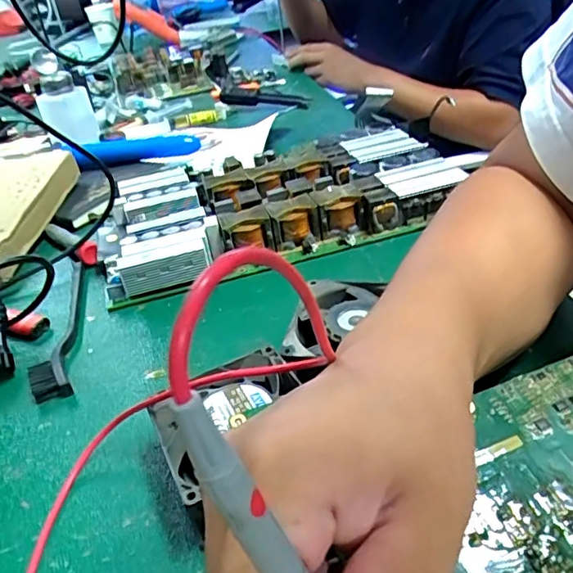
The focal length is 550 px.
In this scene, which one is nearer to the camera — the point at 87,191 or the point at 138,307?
the point at 138,307

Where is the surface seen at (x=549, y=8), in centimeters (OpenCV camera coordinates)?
(43.5, -45.9, 91.5)

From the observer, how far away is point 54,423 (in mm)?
353

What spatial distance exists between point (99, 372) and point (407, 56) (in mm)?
889

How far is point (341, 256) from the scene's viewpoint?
0.48 m

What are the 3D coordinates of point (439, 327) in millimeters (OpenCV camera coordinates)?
(56, 15, 203)

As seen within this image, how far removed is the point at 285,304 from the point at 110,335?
13.6cm

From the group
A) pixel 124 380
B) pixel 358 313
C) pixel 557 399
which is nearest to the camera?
pixel 557 399

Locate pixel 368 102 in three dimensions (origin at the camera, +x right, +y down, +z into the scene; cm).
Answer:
(9.3, -20.7, 62.4)

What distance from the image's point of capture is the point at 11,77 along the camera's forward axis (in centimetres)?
102.8

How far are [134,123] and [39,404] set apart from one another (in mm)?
533

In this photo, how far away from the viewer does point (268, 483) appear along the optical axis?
134mm

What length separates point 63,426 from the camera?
0.35 metres

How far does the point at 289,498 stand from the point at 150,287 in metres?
0.34

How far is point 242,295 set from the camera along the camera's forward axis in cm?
44.4

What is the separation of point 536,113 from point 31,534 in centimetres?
36.0

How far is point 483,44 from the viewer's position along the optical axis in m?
0.92

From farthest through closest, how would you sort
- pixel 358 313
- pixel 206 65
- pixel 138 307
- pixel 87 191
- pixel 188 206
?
pixel 206 65 → pixel 87 191 → pixel 188 206 → pixel 138 307 → pixel 358 313

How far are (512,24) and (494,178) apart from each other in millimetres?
712

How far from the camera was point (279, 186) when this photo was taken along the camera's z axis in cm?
53.9

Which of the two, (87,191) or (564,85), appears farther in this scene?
(87,191)

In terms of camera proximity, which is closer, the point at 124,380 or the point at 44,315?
the point at 124,380

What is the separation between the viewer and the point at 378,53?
43.56 inches
